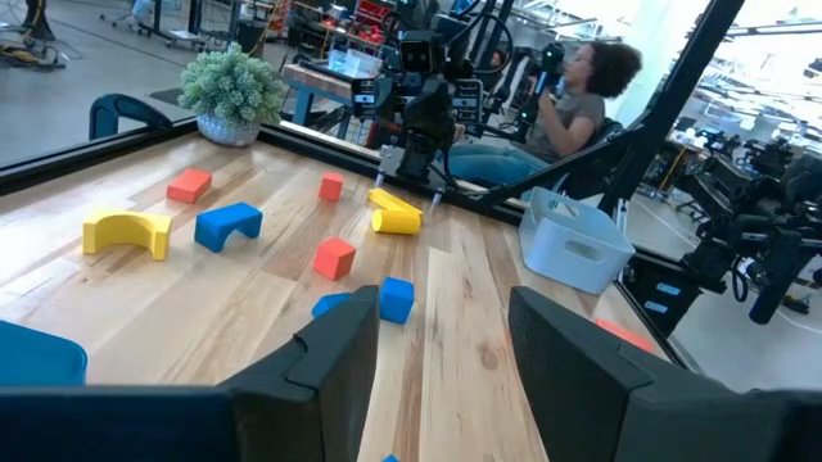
If the aim is to nudge the yellow arch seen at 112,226 so it ends up further from the blue block seen at 238,217, should the gripper contact the yellow arch on its left or right side from the camera's perspective?
A. left
B. right
=> B.
Interpolating halfway from the yellow arch toward the blue block seen at 238,217, is the new point to the left or right of where you started?
A. left
B. right
=> B.
